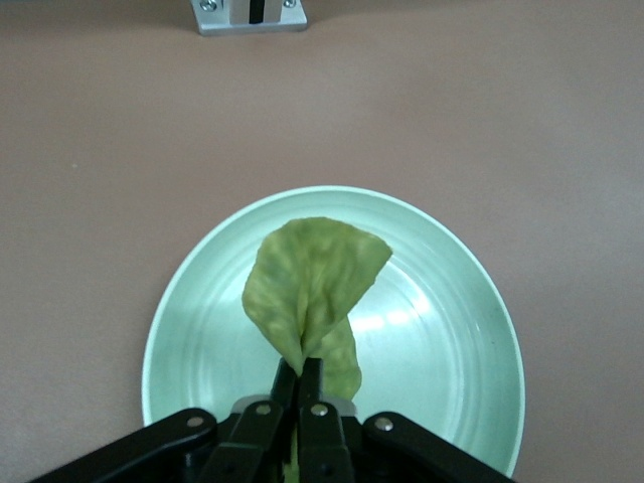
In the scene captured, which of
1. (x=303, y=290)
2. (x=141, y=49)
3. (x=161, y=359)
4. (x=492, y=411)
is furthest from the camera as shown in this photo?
(x=141, y=49)

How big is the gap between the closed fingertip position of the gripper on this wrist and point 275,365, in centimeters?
4.7

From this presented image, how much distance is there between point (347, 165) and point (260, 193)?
0.064 metres

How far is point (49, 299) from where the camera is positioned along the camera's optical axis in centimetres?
20.0

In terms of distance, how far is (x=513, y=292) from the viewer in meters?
0.263

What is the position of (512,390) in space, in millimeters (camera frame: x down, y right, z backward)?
(80, 104, -214)

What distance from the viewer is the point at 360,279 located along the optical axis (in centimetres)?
14.8

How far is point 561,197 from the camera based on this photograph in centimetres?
30.0

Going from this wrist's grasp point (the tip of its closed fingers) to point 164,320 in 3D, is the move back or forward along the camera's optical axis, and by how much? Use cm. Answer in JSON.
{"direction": "forward", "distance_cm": 2.0}

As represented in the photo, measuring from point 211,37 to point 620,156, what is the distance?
345 millimetres

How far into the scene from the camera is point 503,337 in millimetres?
223

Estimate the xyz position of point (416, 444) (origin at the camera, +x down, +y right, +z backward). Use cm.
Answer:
(5.2, 2.4, -10.1)

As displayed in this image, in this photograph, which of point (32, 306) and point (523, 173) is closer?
point (32, 306)

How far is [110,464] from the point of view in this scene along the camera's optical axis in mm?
93

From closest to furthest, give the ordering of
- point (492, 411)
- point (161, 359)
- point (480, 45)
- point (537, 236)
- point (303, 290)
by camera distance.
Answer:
point (303, 290)
point (161, 359)
point (492, 411)
point (537, 236)
point (480, 45)

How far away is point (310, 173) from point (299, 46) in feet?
0.352

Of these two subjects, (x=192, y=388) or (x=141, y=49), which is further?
(x=141, y=49)

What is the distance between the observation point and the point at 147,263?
8.54 inches

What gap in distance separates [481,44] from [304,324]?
12.26 inches

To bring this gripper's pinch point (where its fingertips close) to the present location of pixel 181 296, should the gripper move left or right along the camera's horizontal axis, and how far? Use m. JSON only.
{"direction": "left", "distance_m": 0.061}

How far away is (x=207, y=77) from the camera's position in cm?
26.5

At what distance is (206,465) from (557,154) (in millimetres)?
336

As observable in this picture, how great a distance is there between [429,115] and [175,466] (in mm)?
278

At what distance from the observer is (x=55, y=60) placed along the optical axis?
0.803 feet

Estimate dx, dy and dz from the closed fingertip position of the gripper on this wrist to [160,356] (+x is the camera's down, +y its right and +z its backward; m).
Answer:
(-0.010, -0.067, -0.017)

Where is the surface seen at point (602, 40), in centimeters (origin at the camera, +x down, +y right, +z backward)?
(-20.0, 27.0, -37.7)

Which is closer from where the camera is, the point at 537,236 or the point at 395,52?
the point at 537,236
